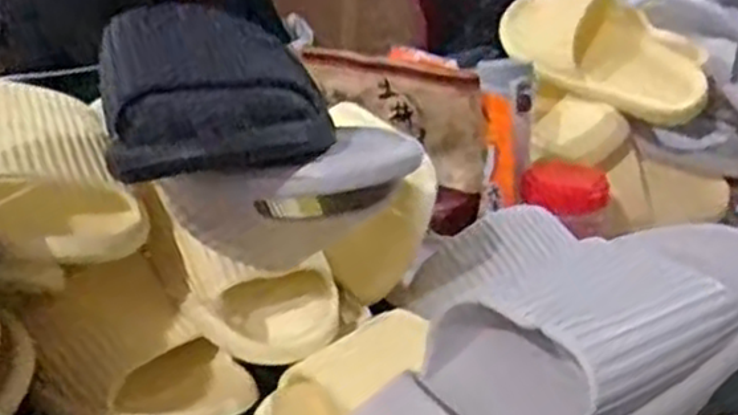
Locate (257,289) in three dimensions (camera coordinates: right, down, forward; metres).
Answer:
(-0.066, 0.050, 0.570)

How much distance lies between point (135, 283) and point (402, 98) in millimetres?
375

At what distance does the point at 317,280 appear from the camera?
1.963 ft

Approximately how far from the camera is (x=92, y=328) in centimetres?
57.1

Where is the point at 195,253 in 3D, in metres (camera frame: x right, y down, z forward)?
(-0.100, 0.028, 0.557)

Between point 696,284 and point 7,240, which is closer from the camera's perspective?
point 696,284

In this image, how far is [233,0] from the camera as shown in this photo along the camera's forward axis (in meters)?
1.574

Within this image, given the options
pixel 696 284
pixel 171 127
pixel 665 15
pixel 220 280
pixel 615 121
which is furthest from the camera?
pixel 665 15

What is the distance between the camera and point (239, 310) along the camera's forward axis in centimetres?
56.7

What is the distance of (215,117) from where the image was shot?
0.454 m

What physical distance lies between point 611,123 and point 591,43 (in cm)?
10.1

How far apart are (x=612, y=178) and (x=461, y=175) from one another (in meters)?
0.234

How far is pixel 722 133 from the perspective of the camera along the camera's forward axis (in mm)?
1120

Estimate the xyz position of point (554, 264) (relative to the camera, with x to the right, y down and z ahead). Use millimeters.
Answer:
(115, 35, 571)

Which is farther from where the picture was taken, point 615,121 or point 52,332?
point 615,121

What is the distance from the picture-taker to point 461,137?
882mm

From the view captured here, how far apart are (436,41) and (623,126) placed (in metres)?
1.578

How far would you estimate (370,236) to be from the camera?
0.639 m

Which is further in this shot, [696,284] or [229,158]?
[229,158]

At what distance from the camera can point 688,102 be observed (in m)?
1.025

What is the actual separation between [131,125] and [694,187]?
0.785 m

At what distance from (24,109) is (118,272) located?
4.40 inches

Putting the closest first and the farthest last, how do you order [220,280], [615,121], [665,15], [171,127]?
[171,127], [220,280], [615,121], [665,15]
